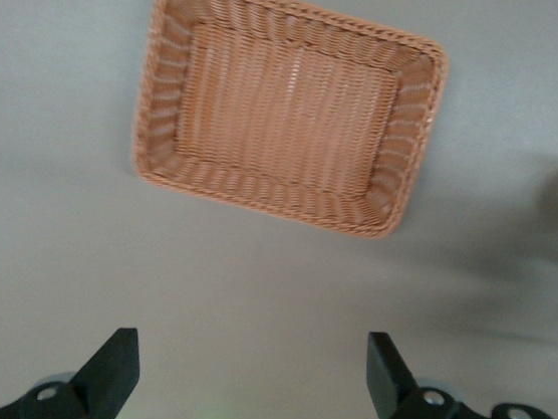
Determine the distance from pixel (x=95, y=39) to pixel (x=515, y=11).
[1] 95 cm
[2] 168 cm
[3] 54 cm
3
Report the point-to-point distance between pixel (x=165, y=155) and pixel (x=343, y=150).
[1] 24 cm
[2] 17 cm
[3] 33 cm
1
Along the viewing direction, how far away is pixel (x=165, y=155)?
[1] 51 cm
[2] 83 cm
1
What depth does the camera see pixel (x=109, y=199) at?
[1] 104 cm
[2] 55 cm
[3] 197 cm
2
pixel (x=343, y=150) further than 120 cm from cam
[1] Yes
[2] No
2
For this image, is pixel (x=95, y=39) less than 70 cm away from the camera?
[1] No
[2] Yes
2
